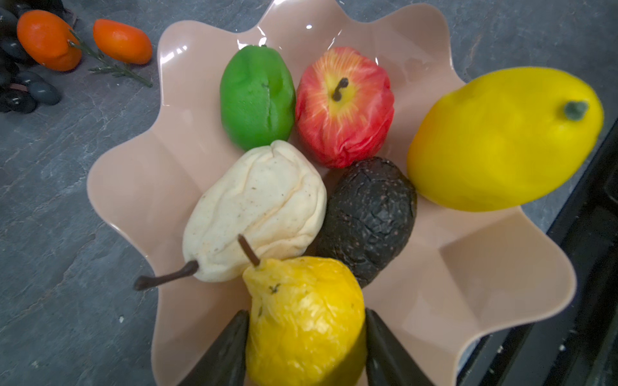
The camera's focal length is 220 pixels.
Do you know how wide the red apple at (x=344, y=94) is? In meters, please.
0.062 m

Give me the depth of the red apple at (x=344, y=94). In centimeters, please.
13.1 cm

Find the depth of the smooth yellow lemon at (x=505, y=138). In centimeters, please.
9.2 cm

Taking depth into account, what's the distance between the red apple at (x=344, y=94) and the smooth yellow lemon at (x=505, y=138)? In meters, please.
0.081 m

